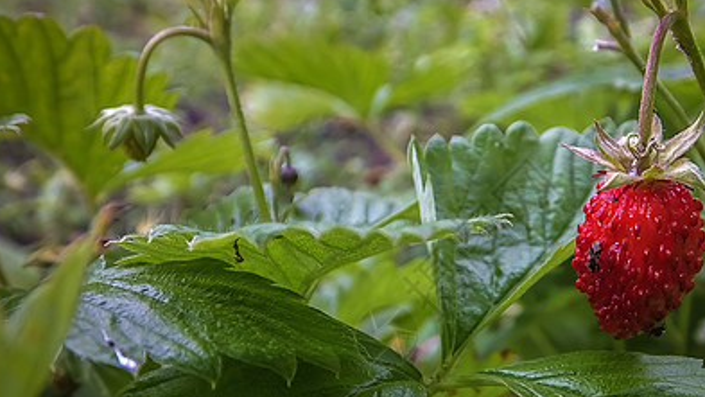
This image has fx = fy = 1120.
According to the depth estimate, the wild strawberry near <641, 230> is 10 cm from the camera.
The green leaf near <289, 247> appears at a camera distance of 10 cm.
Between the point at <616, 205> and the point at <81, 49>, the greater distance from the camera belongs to the point at <81, 49>.
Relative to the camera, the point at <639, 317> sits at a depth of 10 cm.
